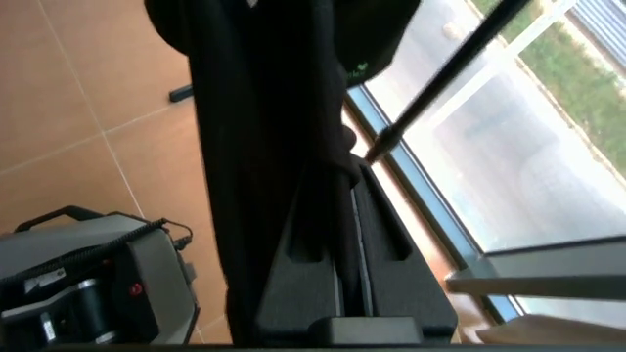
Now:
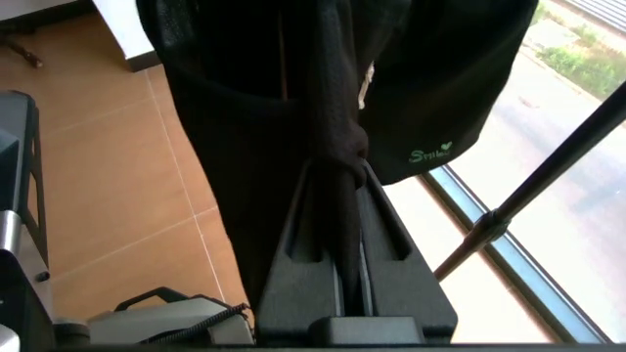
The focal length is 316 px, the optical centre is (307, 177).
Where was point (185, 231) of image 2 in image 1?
[92, 148]
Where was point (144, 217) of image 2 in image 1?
[38, 132]
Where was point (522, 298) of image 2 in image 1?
[417, 209]
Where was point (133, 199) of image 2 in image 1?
[20, 111]
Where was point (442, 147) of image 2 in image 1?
[358, 67]
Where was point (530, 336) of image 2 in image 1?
[419, 238]
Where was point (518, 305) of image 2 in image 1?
[413, 214]
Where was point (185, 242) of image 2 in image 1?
[93, 159]
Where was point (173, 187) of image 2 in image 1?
[72, 98]
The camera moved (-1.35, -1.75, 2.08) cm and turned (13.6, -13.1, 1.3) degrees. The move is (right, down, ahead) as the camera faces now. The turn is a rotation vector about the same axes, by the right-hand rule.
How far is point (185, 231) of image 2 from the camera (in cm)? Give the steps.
In image 1: (92, 148)
Lens distortion: small
With the camera's turn undone = (92, 148) rotated by (-13.6, 13.1, -1.3) degrees = (184, 226)
Shift in y = 226 − 231 = -5 px, too small to triangulate
Depth by eye ≈ 125.8 cm
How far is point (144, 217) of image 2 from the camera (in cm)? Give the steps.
In image 1: (38, 132)
Lens distortion: small
With the camera's turn undone = (38, 132) rotated by (-13.6, 13.1, -1.3) degrees = (144, 213)
Shift in y = 213 − 217 = -4 px, too small to triangulate
Depth by eye ≈ 129.3 cm
